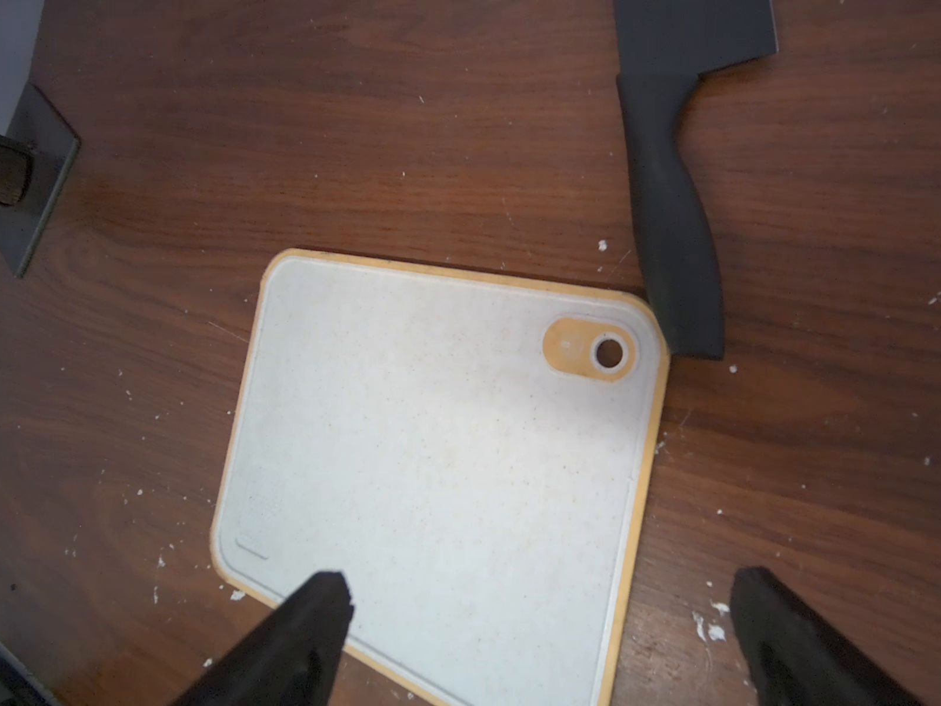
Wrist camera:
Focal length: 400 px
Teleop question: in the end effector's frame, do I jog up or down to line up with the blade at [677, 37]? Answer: up
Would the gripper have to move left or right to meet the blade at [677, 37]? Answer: right
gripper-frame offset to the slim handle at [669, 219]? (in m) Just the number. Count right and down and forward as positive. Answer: (+0.062, -0.060, +0.115)
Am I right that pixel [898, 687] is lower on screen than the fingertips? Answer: yes
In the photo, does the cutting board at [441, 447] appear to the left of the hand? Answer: yes
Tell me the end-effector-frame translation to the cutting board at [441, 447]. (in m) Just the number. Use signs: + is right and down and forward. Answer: (-0.043, +0.045, +0.101)
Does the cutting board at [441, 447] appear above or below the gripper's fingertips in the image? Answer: above
